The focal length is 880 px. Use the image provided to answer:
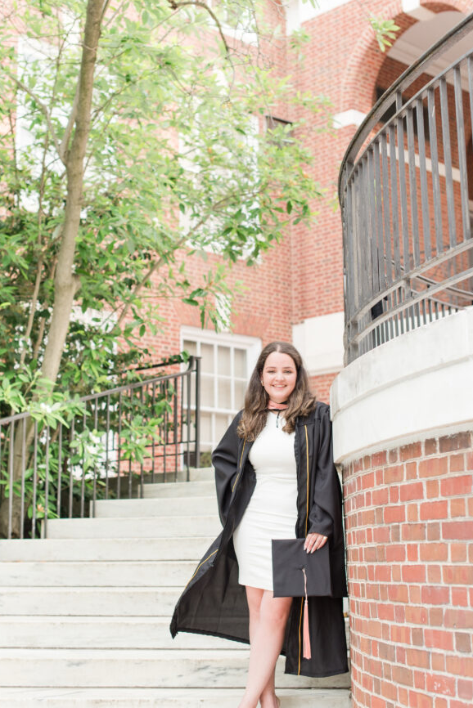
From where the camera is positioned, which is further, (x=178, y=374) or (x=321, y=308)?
(x=321, y=308)

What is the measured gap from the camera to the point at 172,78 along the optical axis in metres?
7.59

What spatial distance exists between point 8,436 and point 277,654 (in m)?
4.45

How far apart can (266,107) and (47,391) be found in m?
3.69

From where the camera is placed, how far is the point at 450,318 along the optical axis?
9.84ft

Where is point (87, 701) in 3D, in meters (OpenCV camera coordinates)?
(-0.77, 1.80, 4.56)

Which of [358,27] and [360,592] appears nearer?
[360,592]

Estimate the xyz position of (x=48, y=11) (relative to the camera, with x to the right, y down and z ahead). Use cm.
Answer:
(-159, -291, 741)

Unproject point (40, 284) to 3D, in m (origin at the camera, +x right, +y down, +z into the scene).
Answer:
(-1.87, -0.67, 8.39)

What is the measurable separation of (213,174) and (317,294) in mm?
4898

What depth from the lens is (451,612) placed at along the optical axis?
9.79 feet

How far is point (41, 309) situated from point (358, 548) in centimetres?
531

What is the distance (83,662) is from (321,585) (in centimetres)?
168

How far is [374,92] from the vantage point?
13.9m

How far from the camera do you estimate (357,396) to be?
3664mm

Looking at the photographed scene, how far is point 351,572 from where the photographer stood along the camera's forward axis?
3.98m

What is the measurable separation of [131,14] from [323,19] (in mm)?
4586

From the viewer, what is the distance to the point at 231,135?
29.3 ft

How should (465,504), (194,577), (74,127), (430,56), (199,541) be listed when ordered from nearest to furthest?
(465,504) → (430,56) → (194,577) → (199,541) → (74,127)

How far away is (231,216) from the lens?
8.62 meters

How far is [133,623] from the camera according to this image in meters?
5.50

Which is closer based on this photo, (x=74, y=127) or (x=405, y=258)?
(x=405, y=258)

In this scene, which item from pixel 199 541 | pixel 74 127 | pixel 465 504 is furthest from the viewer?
pixel 74 127
